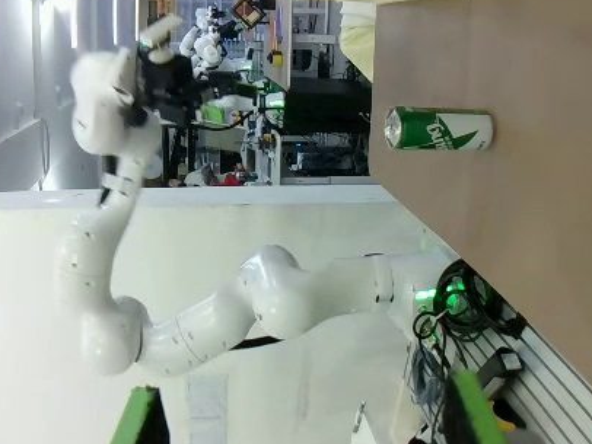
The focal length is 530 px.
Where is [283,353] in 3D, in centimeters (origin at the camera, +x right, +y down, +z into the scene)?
(-4.8, 53.0, 209.5)

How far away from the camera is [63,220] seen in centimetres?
174.8

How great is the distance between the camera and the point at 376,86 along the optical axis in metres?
0.981

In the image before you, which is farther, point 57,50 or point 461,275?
point 57,50

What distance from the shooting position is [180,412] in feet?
6.925

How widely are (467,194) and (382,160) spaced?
31.7 centimetres

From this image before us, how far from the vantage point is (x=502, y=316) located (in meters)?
0.785

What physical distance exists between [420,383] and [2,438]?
1.944 meters

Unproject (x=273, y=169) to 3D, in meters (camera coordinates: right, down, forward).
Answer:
(-0.121, -0.284, 2.845)

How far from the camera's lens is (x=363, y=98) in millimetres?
2855

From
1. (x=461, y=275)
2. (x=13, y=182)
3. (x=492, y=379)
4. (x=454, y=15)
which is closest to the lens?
(x=454, y=15)

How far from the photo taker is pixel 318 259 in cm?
197.5

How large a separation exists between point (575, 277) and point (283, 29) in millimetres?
2351

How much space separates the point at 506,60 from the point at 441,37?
17.8 cm

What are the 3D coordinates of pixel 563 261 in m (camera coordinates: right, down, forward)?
(0.267, 0.039, 0.481)

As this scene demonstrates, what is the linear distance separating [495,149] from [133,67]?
0.543 m

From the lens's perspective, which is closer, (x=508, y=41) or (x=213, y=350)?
(x=508, y=41)

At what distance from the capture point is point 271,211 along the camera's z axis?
187.7cm

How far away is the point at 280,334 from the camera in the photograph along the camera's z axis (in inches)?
34.83

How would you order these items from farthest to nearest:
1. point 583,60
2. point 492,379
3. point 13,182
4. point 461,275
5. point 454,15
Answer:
1. point 13,182
2. point 461,275
3. point 492,379
4. point 454,15
5. point 583,60

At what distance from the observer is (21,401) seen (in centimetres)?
194.5

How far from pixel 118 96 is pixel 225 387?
1588 mm

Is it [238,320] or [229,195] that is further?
[229,195]
